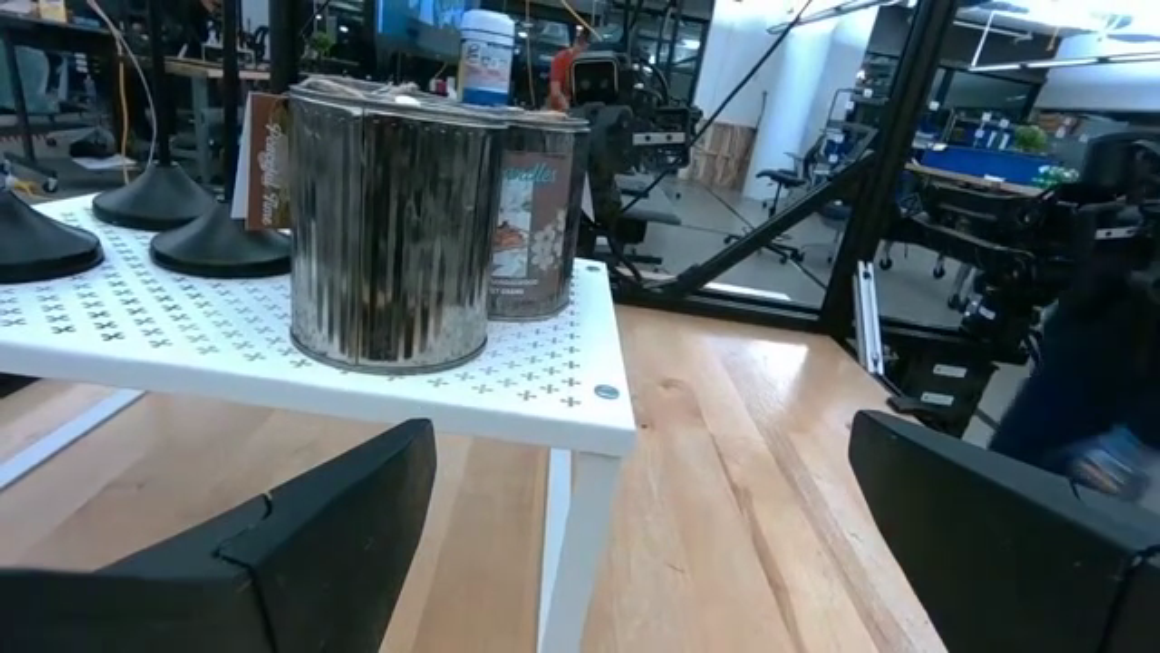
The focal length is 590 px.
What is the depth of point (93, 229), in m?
0.296
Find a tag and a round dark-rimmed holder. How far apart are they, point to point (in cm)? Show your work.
Tag: pixel (267, 116), depth ≈ 21.1 cm
Round dark-rimmed holder: pixel (207, 247), depth ≈ 27.2 cm
Offset in the image plane ≈ 7.2 cm
Depth offset = 27.2 − 21.1 = 6.1 cm
Total distance = √(offset in the image plane² + depth offset²) = √(7.2² + 6.1²) = 9.4 cm
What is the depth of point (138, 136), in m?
4.235
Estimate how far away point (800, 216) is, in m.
0.730
